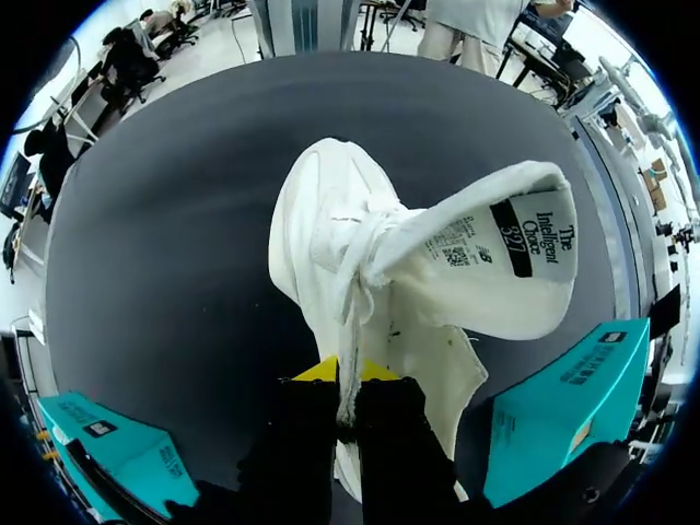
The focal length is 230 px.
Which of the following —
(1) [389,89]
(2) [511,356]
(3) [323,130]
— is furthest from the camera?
(1) [389,89]

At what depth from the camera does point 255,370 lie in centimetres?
21.0

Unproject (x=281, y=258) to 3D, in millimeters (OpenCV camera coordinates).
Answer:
(-44, -6, 148)

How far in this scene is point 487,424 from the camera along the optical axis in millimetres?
207

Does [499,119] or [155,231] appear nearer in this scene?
[155,231]

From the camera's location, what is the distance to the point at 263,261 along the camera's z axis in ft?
0.76

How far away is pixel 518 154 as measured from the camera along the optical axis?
0.969ft

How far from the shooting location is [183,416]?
0.618 feet

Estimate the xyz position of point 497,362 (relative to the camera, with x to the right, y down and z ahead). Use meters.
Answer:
(0.184, 0.116, 0.224)

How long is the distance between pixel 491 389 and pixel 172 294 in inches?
16.03

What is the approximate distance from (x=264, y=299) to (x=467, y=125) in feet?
1.32

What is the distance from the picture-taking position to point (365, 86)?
0.30 m

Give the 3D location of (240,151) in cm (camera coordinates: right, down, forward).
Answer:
(-14.5, -15.7, 25.8)

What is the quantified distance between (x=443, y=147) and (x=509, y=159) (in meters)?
0.14

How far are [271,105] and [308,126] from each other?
0.09 metres

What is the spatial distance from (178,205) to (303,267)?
245mm

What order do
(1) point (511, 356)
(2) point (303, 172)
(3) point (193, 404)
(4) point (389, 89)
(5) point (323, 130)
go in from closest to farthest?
(2) point (303, 172) < (3) point (193, 404) < (1) point (511, 356) < (5) point (323, 130) < (4) point (389, 89)

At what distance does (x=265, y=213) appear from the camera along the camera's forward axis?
0.24 meters

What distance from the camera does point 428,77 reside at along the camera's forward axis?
1.052 ft

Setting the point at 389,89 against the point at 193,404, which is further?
the point at 389,89

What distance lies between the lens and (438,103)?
30.1 cm

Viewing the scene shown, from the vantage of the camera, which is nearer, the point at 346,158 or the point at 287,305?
the point at 346,158

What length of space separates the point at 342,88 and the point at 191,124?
0.26 meters
